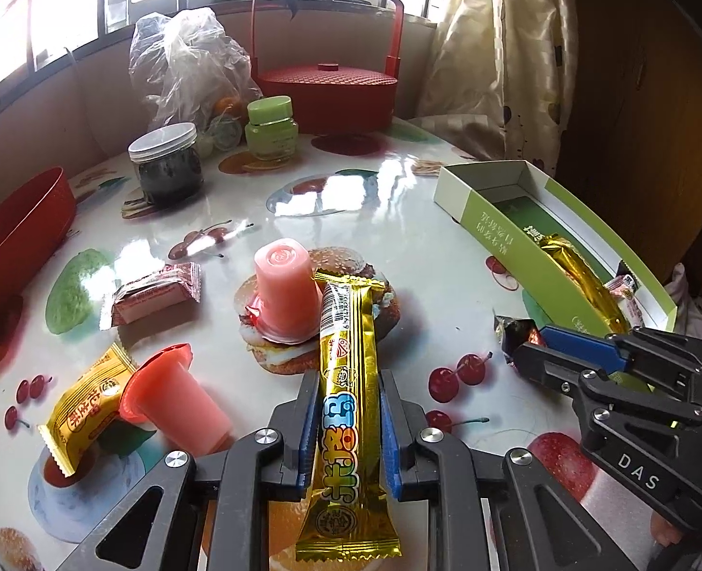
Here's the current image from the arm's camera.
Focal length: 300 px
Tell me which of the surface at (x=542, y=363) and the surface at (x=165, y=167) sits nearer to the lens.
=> surface at (x=542, y=363)
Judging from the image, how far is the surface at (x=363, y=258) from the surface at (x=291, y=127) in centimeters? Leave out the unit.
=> 18.7
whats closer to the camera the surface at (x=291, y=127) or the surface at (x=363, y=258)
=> surface at (x=363, y=258)
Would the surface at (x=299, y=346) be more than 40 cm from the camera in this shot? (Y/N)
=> N.
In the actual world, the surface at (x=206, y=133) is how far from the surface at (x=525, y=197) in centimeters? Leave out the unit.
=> 37.0
